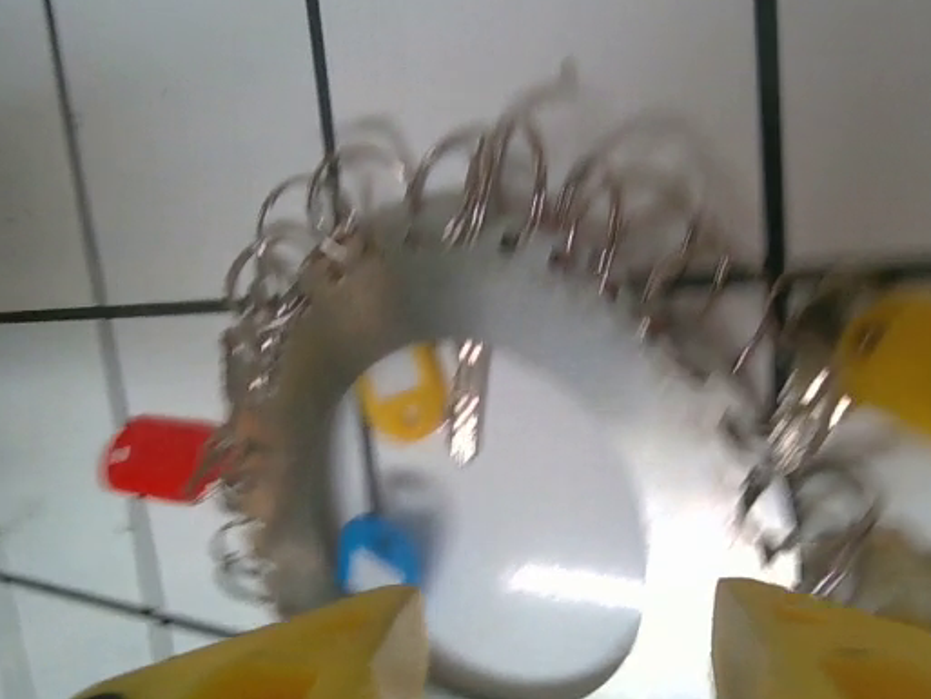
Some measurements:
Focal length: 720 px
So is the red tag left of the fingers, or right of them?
Easy: left.
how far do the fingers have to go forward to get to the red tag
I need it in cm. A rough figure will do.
10 centimeters more.
